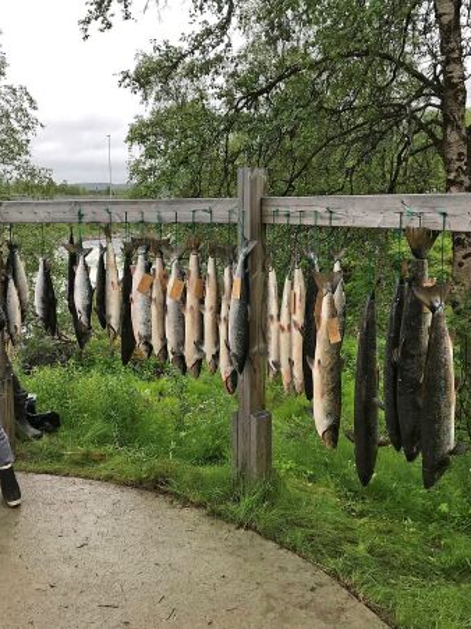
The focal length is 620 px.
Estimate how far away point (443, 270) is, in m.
3.03
